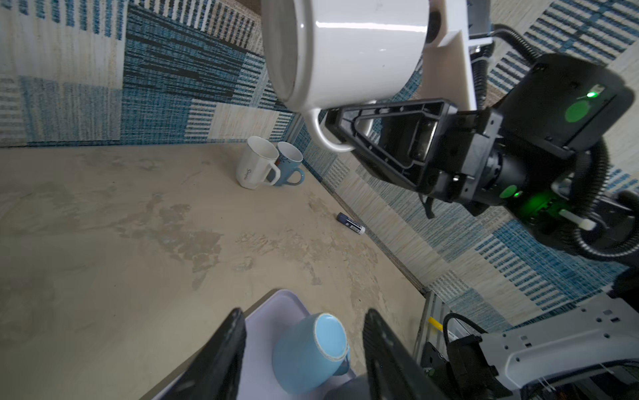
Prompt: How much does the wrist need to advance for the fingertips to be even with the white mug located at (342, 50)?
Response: 0.080 m

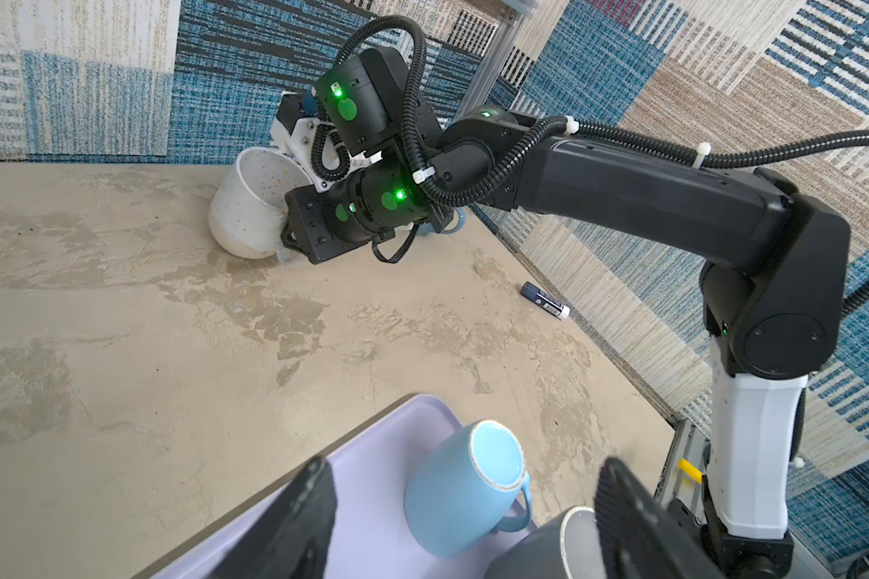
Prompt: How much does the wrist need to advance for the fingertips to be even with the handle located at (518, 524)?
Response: 0.175 m

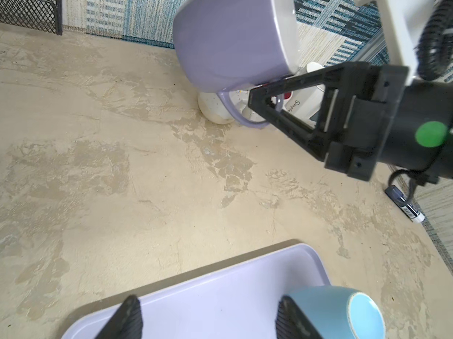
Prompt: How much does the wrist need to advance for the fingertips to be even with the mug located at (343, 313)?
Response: 0.115 m

